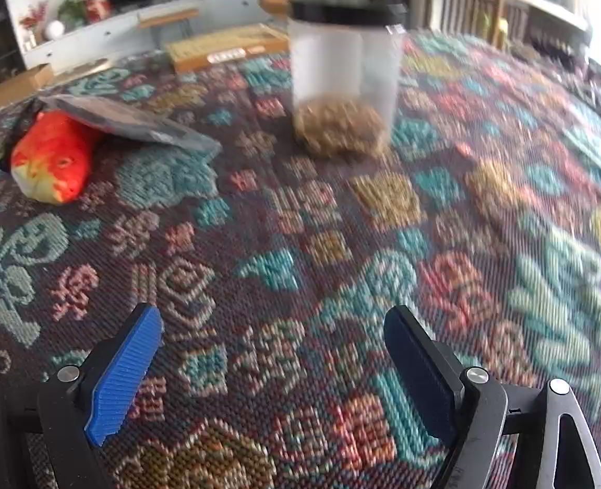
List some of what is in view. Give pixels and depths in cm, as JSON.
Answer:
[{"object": "dark flat pack", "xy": [133, 125], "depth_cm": 20.6}]

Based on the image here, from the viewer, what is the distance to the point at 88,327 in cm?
14.7

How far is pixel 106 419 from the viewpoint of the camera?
0.059 m

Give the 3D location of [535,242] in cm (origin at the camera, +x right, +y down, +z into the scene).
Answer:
(16.5, 0.2, 18.2)

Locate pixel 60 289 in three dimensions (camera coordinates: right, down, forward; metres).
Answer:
(-0.149, 0.031, 0.161)

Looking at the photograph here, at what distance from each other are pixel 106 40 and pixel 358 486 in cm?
299.0

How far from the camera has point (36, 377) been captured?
122 millimetres

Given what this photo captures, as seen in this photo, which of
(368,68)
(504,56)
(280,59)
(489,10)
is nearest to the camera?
(368,68)

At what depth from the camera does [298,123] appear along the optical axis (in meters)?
0.239

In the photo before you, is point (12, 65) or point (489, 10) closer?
point (489, 10)

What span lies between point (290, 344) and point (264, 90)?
0.277m

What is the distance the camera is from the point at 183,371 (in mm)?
136

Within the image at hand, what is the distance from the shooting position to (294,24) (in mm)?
178

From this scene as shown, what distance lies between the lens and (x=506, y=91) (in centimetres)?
35.7

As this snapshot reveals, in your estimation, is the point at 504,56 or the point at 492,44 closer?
the point at 504,56

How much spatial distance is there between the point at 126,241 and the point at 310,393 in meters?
0.145

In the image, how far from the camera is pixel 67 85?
0.402 m

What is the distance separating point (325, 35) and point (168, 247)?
164 mm
